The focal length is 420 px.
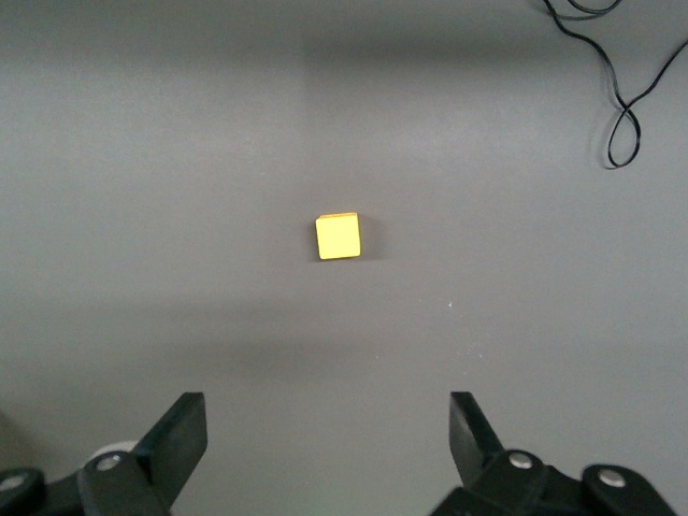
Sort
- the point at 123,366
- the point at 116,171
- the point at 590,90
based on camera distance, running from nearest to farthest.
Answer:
the point at 590,90 < the point at 116,171 < the point at 123,366

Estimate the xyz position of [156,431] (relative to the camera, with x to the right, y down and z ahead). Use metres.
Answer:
(-0.056, 0.051, 0.121)

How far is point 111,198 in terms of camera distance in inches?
22.26

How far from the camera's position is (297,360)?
59.8cm

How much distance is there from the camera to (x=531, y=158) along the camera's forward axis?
538mm

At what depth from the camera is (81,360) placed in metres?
0.61

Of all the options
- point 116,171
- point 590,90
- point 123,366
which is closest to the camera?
point 590,90

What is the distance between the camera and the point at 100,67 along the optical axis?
1.758 ft

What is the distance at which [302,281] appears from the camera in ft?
1.89

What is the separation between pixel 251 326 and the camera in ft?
1.94

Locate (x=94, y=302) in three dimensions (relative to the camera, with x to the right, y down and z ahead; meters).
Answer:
(-0.363, 0.062, 0.593)

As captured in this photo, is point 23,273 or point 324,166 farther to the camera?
point 23,273

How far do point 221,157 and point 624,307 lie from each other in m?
0.58

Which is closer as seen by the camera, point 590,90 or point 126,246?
point 590,90

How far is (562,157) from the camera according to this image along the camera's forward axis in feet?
1.76

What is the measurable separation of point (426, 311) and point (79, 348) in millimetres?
508

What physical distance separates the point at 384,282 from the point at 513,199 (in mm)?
203

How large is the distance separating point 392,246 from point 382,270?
0.04 metres

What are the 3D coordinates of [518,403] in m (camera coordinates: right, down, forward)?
(0.249, 0.209, 0.599)

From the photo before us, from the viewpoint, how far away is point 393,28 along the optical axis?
516 millimetres

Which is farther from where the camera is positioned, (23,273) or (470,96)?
(23,273)

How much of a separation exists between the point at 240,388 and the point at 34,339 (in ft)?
1.02

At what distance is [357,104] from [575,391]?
50.4 centimetres
